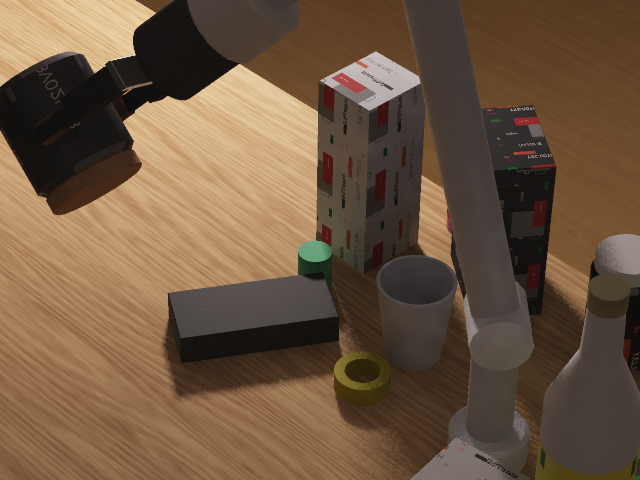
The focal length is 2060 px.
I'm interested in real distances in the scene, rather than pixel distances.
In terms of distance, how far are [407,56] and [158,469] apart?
1871 mm

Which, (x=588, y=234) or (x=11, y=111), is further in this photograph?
(x=588, y=234)

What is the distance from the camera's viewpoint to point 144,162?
2101 millimetres

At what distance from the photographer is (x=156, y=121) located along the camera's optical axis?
215.8 centimetres

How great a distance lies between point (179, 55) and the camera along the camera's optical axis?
1463 mm

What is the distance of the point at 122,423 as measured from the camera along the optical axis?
5.908 feet

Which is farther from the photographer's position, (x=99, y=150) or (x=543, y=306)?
(x=543, y=306)

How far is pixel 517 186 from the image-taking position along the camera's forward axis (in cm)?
182.3

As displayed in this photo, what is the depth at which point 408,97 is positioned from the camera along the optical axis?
6.164ft

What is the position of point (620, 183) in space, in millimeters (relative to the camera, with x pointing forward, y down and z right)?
(3257, -89, 475)

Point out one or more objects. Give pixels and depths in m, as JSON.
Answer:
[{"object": "jar", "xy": [76, 152], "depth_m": 1.512}]

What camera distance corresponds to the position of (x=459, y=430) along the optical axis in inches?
68.85

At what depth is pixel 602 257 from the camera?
180.2 cm

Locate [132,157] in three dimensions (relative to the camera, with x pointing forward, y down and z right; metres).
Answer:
(1.538, -0.062, -0.140)

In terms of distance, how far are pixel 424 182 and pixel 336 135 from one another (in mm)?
206

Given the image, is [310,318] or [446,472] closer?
[446,472]

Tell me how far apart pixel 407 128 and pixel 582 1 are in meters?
1.850
